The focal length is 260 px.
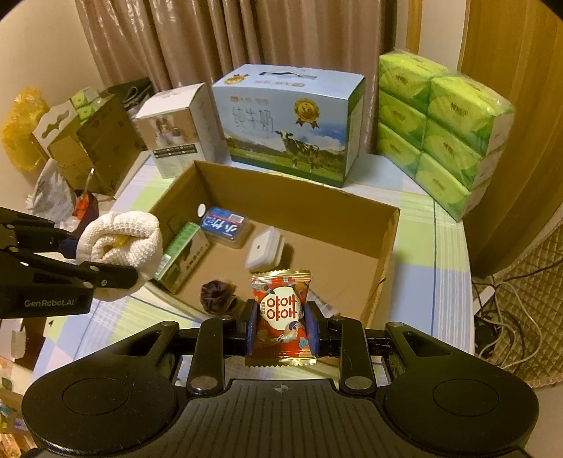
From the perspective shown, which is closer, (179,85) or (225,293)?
(225,293)

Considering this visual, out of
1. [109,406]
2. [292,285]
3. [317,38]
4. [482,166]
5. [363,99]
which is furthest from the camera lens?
[317,38]

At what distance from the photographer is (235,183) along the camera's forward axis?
16.26 inches

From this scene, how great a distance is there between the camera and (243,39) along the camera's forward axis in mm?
1008

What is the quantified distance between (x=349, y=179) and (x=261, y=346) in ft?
1.54

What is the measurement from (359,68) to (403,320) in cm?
122.2

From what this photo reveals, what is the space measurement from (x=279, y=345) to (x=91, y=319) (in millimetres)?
470

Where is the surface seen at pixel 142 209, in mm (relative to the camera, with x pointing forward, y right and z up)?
(540, -317, 80)

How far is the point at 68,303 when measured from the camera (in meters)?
0.11

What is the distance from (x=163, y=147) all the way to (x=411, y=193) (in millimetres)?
537

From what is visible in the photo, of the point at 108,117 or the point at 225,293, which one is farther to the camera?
the point at 108,117

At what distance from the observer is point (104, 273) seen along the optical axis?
15.1 centimetres

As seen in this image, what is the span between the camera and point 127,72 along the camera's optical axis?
1.25 meters

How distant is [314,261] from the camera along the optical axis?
0.42 meters

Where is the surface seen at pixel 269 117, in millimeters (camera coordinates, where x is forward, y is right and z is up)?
(447, -23, 233)

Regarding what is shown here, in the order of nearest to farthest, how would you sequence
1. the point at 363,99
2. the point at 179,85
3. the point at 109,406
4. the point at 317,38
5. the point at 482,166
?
the point at 109,406, the point at 482,166, the point at 363,99, the point at 317,38, the point at 179,85

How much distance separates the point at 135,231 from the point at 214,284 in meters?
0.23

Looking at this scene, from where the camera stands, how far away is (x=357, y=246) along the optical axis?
16.14 inches

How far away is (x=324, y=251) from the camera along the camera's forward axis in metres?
0.43

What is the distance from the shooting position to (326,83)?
38.4 cm

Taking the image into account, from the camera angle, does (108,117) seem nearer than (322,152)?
No

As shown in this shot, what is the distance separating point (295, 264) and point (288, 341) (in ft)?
1.00

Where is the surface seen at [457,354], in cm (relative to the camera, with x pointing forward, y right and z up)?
(6.1, 5.3, -3.3)
